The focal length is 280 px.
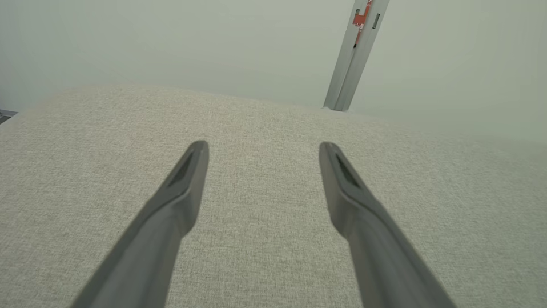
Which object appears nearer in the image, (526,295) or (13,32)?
(526,295)

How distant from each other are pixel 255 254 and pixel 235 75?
1.964 ft

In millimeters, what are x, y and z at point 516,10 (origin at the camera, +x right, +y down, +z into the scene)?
(585, -346, 662)

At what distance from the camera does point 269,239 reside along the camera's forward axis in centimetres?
23.2

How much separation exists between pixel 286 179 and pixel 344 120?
190mm

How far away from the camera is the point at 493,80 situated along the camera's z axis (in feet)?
2.513

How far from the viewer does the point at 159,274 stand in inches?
2.57

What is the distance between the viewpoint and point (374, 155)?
0.360 m

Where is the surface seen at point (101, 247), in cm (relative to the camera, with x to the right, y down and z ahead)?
(-12.7, 7.0, 20.3)

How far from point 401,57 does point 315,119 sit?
449 mm

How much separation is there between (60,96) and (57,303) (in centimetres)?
32.9

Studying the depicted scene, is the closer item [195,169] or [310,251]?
[195,169]

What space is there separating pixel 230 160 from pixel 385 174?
178 mm

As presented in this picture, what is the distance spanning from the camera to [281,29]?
0.674m

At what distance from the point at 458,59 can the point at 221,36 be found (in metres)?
0.614

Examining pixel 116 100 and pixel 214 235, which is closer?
pixel 214 235

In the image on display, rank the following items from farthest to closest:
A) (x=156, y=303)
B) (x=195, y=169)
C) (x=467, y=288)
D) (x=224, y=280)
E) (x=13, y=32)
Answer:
(x=13, y=32)
(x=467, y=288)
(x=224, y=280)
(x=195, y=169)
(x=156, y=303)

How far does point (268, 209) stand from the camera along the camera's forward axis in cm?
25.7

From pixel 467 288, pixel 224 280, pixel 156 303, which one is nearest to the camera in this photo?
pixel 156 303

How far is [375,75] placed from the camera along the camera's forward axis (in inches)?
29.54

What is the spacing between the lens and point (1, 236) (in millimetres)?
194

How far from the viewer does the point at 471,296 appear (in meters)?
0.227

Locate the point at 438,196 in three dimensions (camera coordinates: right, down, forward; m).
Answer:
(0.178, 0.046, 0.314)
